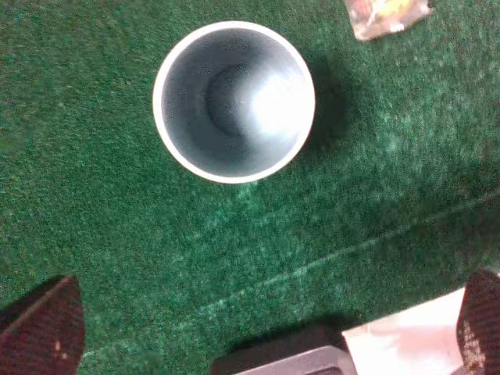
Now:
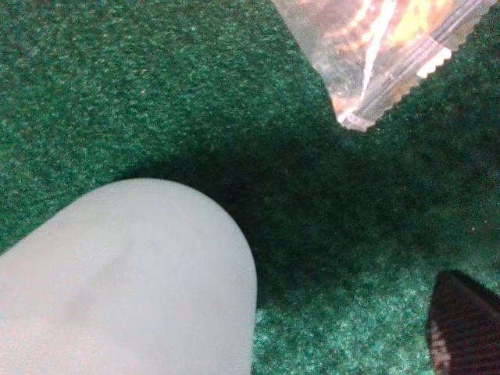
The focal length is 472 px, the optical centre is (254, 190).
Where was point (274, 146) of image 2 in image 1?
[314, 56]
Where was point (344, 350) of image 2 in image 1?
[315, 184]
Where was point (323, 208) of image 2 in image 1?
[328, 96]
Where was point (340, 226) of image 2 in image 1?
[333, 108]
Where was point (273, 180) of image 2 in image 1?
hidden
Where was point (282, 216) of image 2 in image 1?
hidden
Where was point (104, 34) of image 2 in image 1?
out of view
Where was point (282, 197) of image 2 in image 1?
hidden
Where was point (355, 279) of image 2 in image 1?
[332, 141]
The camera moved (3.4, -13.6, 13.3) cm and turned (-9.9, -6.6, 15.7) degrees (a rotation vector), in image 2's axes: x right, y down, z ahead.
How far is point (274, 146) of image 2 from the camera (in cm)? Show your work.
Same point in image 1: (314, 56)
Lens distortion: small
With the camera's turn undone = (314, 56) rotated by (9.9, 6.6, -15.7) degrees = (322, -61)
Shift in y = -61 - 146 = -207 px
Pixels from centre = -61 - 190 = -251 px
Depth = (focal length * move down - pixels from centre * move ahead) / shift = (472 * (-13.6) - (-251) * 13.3) / (-207) = (-6419.2 - (-3338.3)) / (-207) = -3080.9 / (-207) = 14.9 cm
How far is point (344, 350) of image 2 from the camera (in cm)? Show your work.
Same point in image 1: (315, 184)
Lens distortion: small
With the camera's turn undone = (315, 184) rotated by (9.9, 6.6, -15.7) degrees = (357, 77)
Shift in y = 77 - 350 = -273 px
Pixels from centre = 77 - 190 = -113 px
Depth = (focal length * move down - pixels from centre * move ahead) / shift = (472 * (-13.6) - (-113) * 13.3) / (-273) = (-6419.2 - (-1502.9)) / (-273) = -4916.3 / (-273) = 18.0 cm
